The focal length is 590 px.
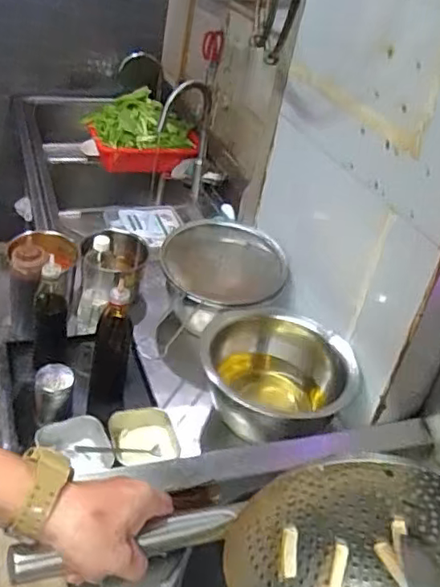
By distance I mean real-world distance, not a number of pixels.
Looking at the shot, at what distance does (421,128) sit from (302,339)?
0.444 metres

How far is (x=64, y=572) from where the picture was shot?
553 millimetres

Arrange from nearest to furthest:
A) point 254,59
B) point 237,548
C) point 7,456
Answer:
point 7,456 → point 237,548 → point 254,59

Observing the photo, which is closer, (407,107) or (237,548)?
(237,548)

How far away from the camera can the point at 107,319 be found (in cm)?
105.3

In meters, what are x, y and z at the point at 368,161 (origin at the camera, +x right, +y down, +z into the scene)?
(0.241, -0.220, 0.983)

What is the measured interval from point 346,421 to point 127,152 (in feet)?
3.250

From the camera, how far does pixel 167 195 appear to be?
1.841 metres

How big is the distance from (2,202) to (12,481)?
2.054m

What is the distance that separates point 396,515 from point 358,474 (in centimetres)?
7.1

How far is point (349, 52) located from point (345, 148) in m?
0.172

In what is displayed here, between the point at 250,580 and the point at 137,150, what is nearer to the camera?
the point at 250,580

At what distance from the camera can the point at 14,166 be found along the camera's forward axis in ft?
7.441

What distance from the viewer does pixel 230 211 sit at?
62.11 inches

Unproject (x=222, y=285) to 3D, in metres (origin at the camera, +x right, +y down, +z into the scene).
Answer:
(0.001, -0.022, 1.285)

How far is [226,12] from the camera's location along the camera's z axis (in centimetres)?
170.6

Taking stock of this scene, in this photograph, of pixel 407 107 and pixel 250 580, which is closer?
pixel 250 580

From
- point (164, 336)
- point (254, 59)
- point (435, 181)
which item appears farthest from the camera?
point (254, 59)

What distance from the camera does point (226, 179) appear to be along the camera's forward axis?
1.695m

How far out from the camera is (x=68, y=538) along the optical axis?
520 millimetres

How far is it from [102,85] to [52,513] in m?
1.934

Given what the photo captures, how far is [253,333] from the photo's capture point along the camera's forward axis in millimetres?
1159

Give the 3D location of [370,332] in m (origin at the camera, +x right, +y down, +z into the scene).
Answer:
(0.290, 0.067, 1.239)
